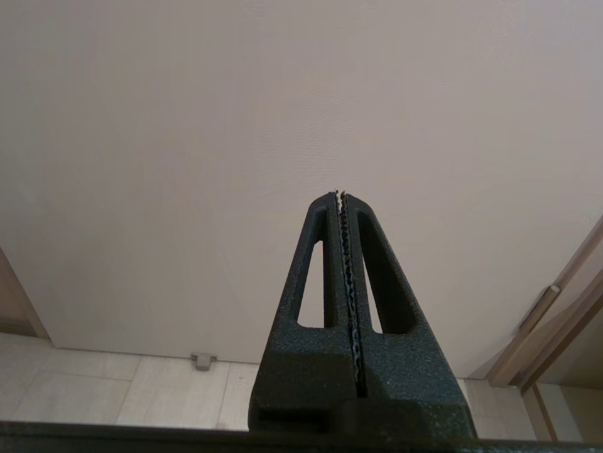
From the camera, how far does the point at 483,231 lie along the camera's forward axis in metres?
0.611

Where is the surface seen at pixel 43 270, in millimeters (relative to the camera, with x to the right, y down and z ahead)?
(-469, 81, 725)

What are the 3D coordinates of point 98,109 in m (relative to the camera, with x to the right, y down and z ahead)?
(-0.258, -0.149, 0.509)

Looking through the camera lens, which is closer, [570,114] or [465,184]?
[570,114]

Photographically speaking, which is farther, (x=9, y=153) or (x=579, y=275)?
(x=579, y=275)

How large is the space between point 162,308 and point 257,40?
543mm

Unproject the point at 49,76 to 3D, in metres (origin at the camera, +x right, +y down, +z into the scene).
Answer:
(-0.306, -0.182, 0.484)

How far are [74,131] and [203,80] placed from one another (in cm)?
20.0

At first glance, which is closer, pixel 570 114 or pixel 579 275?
pixel 570 114

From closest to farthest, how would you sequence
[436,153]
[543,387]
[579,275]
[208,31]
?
1. [208,31]
2. [436,153]
3. [579,275]
4. [543,387]

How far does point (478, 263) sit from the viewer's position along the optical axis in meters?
0.656

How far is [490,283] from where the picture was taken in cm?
68.7

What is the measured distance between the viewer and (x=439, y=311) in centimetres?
74.3

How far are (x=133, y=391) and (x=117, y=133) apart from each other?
0.587 m

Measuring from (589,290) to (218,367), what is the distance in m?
0.738

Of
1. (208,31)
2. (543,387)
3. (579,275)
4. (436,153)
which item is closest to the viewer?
(208,31)

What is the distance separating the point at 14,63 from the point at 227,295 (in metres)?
0.467

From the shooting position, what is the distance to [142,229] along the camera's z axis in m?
0.645

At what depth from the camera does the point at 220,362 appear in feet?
2.971

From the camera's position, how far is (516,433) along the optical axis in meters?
0.836

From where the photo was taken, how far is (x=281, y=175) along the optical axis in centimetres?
56.2

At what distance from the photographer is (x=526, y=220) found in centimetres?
59.3

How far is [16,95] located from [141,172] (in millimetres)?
173
